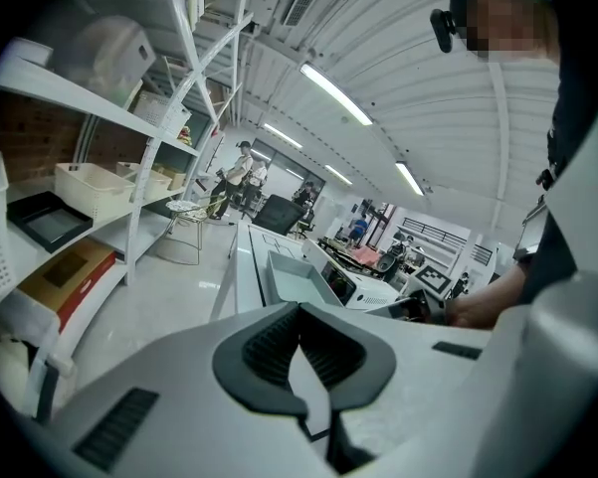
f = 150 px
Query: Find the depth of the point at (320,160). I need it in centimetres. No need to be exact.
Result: approximately 450 centimetres
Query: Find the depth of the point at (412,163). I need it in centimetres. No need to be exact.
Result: approximately 247 centimetres
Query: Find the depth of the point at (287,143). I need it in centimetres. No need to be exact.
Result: approximately 421 centimetres
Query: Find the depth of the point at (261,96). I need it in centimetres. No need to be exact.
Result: approximately 251 centimetres
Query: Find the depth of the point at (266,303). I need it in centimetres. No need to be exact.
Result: approximately 27 centimetres
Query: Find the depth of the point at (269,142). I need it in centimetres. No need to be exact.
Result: approximately 420 centimetres
